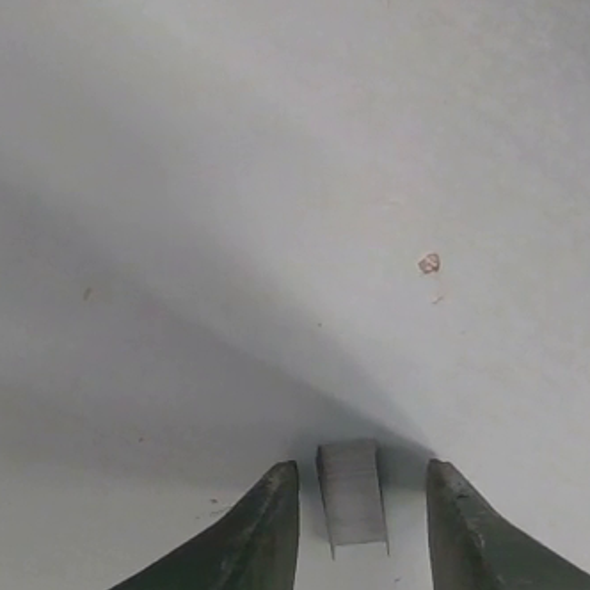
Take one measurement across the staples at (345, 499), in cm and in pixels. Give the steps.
Actual size: about 1.3 cm
Edges: (322, 503), (380, 495)
Size in pixels = sqrt((380 - 322)^2 + (503 - 495)^2) = 59 px
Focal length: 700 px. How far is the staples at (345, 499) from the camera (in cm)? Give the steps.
Depth = focal length * actual size / size in pixels = 700 * 1.3 / 59 = 15.4 cm
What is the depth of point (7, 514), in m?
0.160
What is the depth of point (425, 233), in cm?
13.6
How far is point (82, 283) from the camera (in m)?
0.140
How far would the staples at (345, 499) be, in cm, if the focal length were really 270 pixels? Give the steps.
Depth = focal length * actual size / size in pixels = 270 * 1.3 / 59 = 5.9 cm
